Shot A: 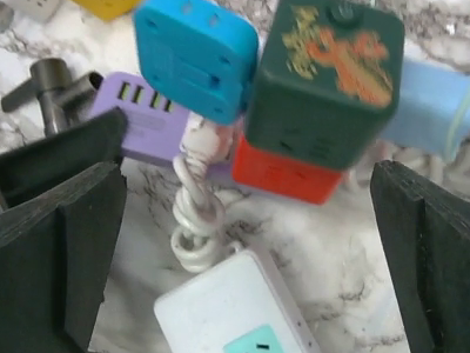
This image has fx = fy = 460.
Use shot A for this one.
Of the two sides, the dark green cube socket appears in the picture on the right.
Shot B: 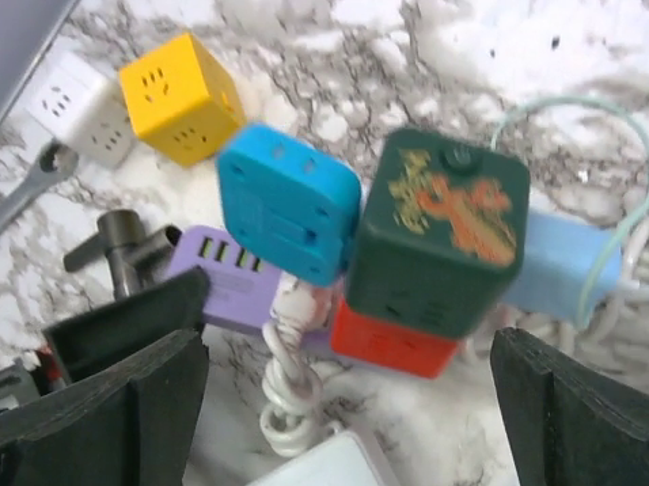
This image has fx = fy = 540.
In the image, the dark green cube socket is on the right.
